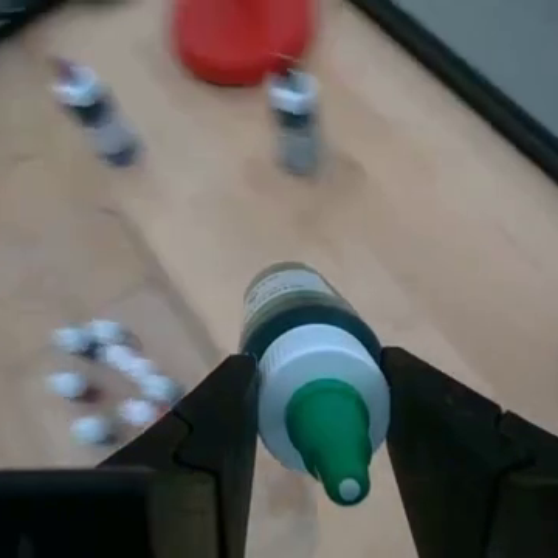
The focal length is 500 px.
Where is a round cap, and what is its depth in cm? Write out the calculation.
Pixel: (324, 409)
Edges: (295, 445), (369, 439)
Span in pixels = sqrt((369 - 295)^2 + (445 - 439)^2) = 74 px
True span: about 1.4 cm
Distance = focal length * true span / span in pixels = 500 * 1.4 / 74 = 9.5 cm
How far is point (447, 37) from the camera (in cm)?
49.7
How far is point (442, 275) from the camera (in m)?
0.408
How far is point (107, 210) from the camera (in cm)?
47.9
